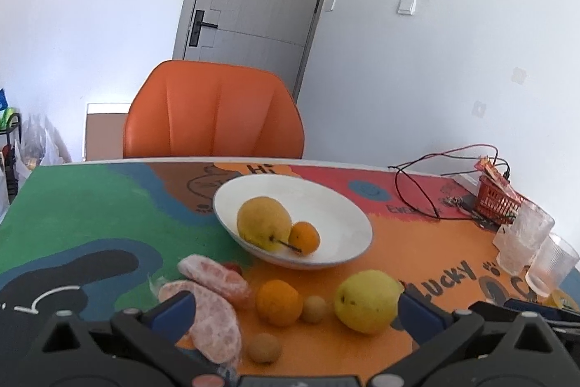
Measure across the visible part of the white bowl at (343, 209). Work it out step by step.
Actual span ≈ 19.8 cm
Opposite edges: (212, 199), (370, 245)
Apparent span = √((370 − 212)² + (245 − 199)²) = 165 px
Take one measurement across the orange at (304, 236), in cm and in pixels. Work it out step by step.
Actual span ≈ 3.3 cm
Opposite edges: (295, 248), (313, 226)
Apparent span = √((313 − 295)² + (248 − 226)²) = 28 px
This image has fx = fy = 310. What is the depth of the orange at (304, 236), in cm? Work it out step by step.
Distance = focal length × actual span / apparent span = 310 × 3.3 / 28 = 36.5 cm
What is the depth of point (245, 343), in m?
0.246
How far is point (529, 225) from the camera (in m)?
0.416
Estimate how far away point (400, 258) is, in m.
0.422
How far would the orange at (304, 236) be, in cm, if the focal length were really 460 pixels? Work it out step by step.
Distance = focal length × actual span / apparent span = 460 × 3.3 / 28 = 54.2 cm
